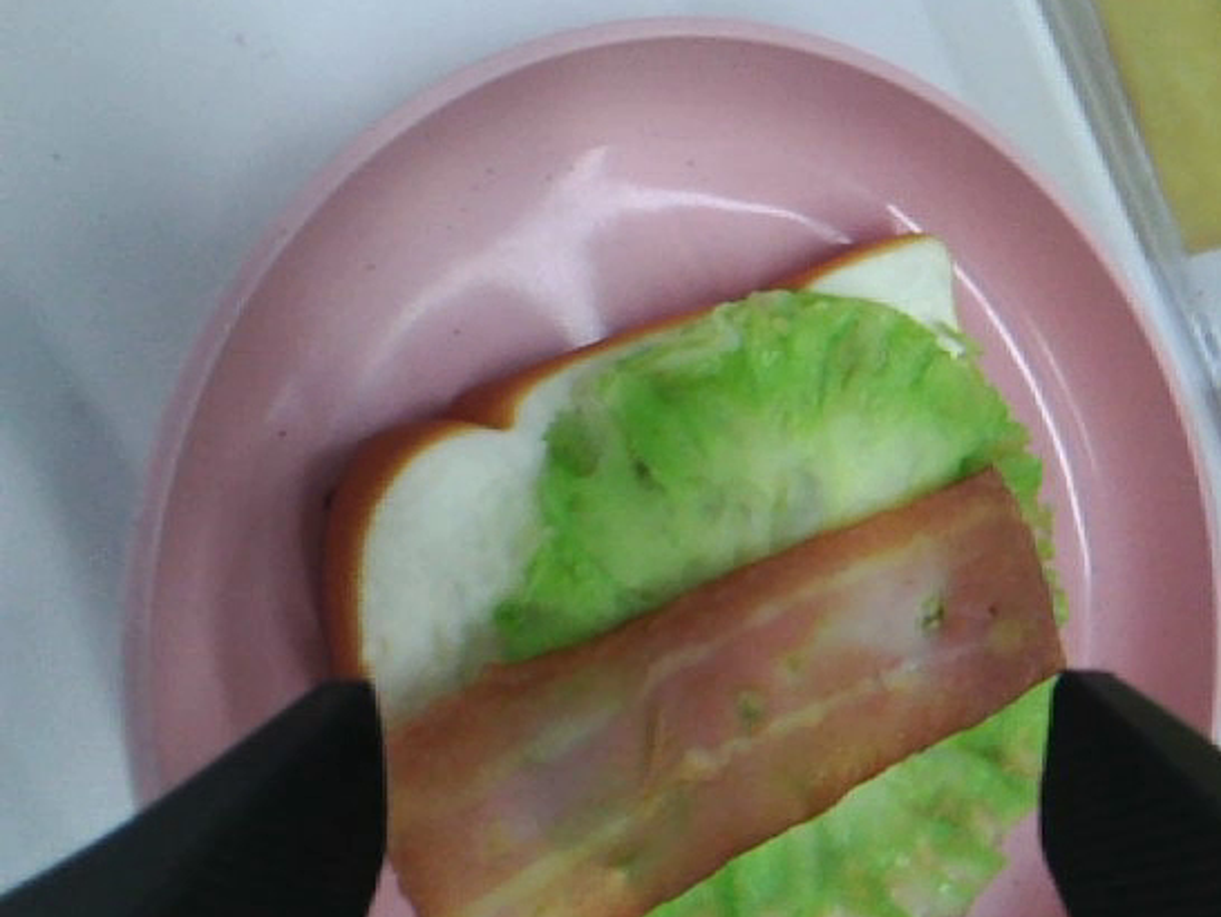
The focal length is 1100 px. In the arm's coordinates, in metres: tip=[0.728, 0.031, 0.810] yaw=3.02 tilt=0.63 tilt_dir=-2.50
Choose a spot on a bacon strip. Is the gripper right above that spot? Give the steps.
Bacon strip: pixel (593, 779)
Where the gripper would land: (548, 689)
Gap right in the image ≈ 0.008 m
Gap up in the image ≈ -0.014 m
Image right, in the arm's axes = (cos(yaw), sin(yaw)) = (cos(3.02), sin(3.02)) = (-0.993, 0.121)
Image up, in the arm's axes = (-sin(yaw), cos(yaw)) = (-0.121, -0.993)
Move = gap right × image right + gap up × image up = 0.008 × (-0.993, 0.121) + (-0.014) × (-0.121, -0.993) = (-0.006, 0.015) m
New position = tip + move = (0.728, 0.031) + (-0.006, 0.015) = (0.722, 0.046) m
Distance to move = √((-0.006)² + 0.015²) = 0.016 m
Lined up (within 0.02 m)? 0.016 < 0.02, so yes
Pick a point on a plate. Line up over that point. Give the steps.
Plate: pixel (593, 182)
Where the gripper would land: (548, 689)
Gap right in the image ≈ 0.015 m
Gap up in the image ≈ 0.085 m
Image right, in the arm's axes = (cos(yaw), sin(yaw)) = (cos(3.02), sin(3.02)) = (-0.993, 0.121)
Image up, in the arm's axes = (-sin(yaw), cos(yaw)) = (-0.121, -0.993)
Move = gap right × image right + gap up × image up = 0.015 × (-0.993, 0.121) + 0.085 × (-0.121, -0.993) = (-0.025, -0.083) m
New position = tip + move = (0.728, 0.031) + (-0.025, -0.083) = (0.703, -0.052) m
Distance to move = √((-0.025)² + (-0.083)²) = 0.087 m
Lined up already (within 0.02 m)? 0.087 ≥ 0.02, so no
